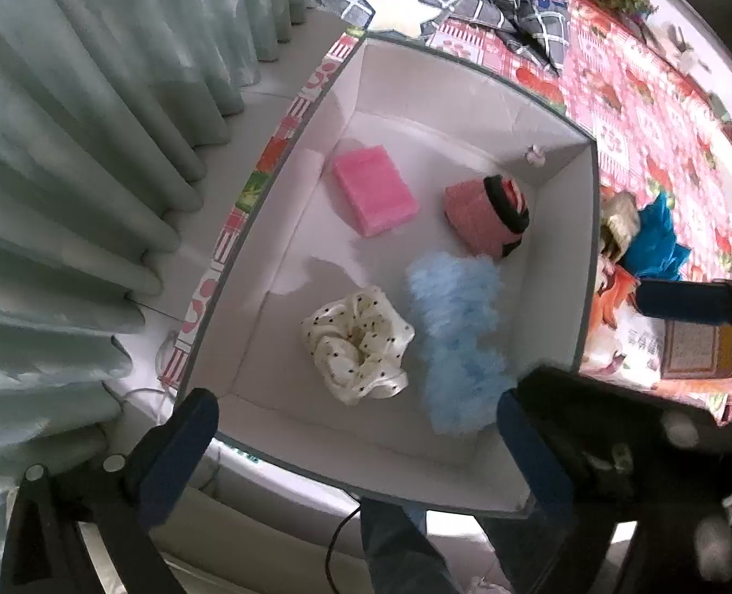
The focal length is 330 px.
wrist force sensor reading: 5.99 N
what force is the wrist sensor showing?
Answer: the wrist sensor is showing 5.99 N.
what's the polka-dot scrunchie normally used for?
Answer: it's used for tying back hair.
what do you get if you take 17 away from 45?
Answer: 28
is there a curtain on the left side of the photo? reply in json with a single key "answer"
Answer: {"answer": "yes"}
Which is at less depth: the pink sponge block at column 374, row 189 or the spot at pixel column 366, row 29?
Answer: It looks like the pink sponge block at column 374, row 189 is nearer.
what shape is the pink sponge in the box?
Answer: a rectangular block
